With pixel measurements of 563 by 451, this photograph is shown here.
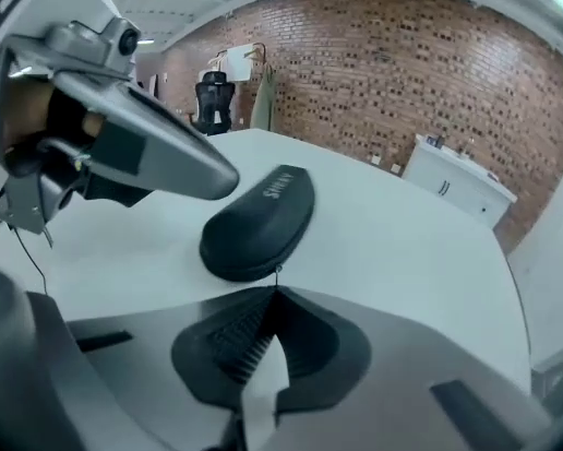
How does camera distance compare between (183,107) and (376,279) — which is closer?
(376,279)

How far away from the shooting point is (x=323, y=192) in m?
0.276

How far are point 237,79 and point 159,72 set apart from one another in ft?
16.386

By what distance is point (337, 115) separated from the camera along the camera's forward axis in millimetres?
1661

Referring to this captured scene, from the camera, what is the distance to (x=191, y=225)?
0.612 ft

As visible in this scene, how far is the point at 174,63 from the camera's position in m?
2.773

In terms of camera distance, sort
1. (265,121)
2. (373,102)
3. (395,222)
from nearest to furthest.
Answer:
1. (395,222)
2. (373,102)
3. (265,121)

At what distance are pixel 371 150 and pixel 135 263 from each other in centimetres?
213.4

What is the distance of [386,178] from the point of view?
13.78 inches

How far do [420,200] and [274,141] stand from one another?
417 mm

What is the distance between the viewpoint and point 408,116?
1.225 metres

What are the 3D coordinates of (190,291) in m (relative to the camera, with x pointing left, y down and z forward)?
(0.078, 0.059, 0.130)

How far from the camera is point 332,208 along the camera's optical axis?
24.6 centimetres

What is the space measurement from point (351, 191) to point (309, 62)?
2.233 metres

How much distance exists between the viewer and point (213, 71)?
4.440 ft

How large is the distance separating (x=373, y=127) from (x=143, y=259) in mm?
2106

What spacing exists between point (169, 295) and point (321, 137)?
226.9 centimetres

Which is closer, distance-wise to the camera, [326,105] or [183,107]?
[326,105]

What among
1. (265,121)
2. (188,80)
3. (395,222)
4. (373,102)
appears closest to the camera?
(395,222)

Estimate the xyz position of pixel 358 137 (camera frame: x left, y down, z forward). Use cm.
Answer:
(-91.2, -100.8, 166.9)

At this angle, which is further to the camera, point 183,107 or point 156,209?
point 183,107

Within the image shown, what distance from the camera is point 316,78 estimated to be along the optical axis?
1.522 m

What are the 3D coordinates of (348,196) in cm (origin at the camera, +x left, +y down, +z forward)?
(-11.7, -5.0, 27.5)
